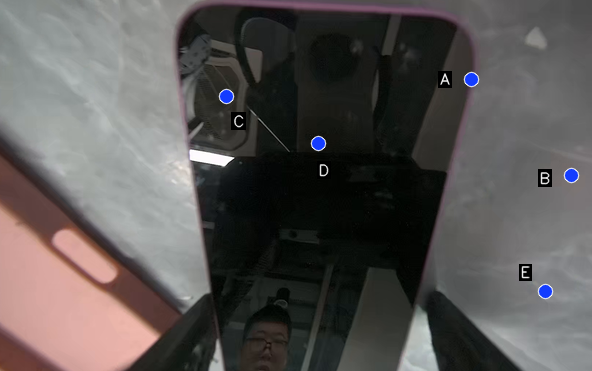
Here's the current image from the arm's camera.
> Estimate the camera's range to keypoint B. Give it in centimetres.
6.7
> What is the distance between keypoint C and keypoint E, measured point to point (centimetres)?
12.8
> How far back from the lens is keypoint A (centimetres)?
5.9
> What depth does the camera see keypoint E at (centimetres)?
8.5
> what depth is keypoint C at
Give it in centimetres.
6.9
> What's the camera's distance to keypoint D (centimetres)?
7.0
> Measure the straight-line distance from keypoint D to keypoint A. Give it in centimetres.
4.4
